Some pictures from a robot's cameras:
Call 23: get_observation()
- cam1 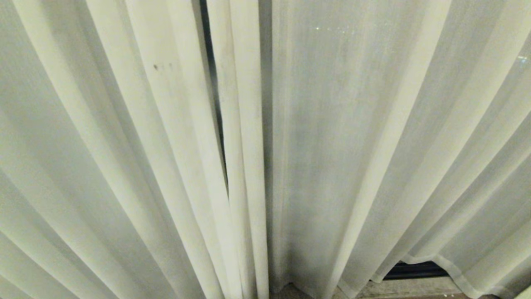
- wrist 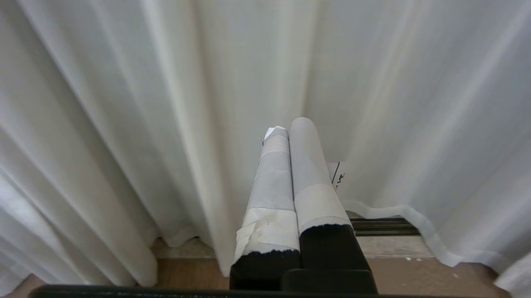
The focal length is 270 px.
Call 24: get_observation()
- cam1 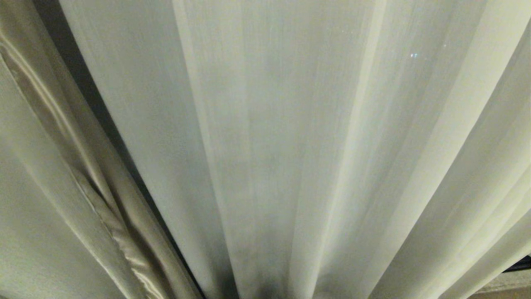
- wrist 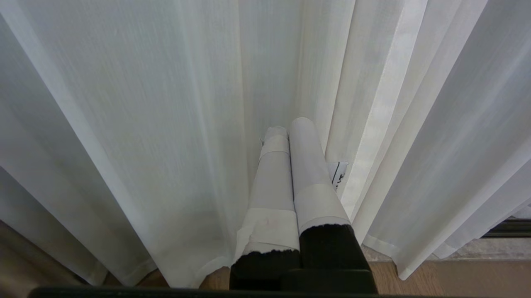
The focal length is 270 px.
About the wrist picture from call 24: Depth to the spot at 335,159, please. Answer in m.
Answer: 0.445 m
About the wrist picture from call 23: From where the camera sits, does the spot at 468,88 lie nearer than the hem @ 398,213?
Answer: yep
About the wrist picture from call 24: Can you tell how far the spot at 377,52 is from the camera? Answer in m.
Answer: 0.319 m
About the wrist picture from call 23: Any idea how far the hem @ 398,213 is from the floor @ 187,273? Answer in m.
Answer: 0.747 m
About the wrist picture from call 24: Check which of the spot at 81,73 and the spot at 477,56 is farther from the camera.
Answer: the spot at 477,56
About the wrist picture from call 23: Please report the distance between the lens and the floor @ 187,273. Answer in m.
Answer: 0.881 m
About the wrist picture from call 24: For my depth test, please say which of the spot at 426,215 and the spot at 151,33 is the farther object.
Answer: the spot at 426,215
